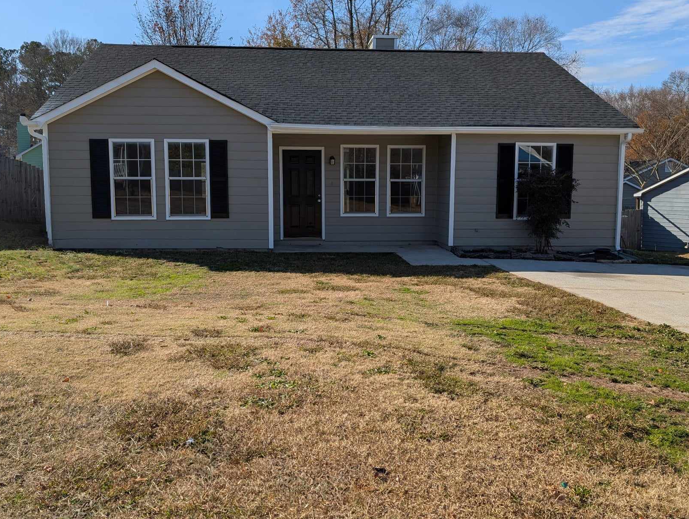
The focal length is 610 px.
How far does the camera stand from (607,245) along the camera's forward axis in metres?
13.3

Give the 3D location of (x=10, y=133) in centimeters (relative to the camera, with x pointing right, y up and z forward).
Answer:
(-2360, 888, 4278)

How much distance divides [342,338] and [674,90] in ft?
118

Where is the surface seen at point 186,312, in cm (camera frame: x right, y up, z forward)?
(-178, -60, 688)

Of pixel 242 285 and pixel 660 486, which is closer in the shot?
pixel 660 486

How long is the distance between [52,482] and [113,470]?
0.29 meters

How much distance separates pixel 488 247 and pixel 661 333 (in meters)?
6.78

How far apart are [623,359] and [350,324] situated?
101 inches

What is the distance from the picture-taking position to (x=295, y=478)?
321 cm

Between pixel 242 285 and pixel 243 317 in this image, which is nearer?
pixel 243 317

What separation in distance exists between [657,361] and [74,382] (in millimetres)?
4790

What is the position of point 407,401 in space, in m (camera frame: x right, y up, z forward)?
(0.43, -0.97, 4.21)

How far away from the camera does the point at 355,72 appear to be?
14.9 metres

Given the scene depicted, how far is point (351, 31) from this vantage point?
2958cm

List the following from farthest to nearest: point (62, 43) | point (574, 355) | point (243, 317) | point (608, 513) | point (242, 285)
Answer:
point (62, 43)
point (242, 285)
point (243, 317)
point (574, 355)
point (608, 513)

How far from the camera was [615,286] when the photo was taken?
9.38 m

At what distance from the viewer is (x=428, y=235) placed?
14.0 metres

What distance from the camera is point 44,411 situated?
12.8ft

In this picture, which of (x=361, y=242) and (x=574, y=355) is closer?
(x=574, y=355)

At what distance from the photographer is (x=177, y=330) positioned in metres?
5.96

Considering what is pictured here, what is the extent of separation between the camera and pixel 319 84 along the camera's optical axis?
557 inches

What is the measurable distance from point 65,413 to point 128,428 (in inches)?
19.4

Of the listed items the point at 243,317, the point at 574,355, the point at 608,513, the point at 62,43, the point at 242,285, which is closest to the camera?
the point at 608,513
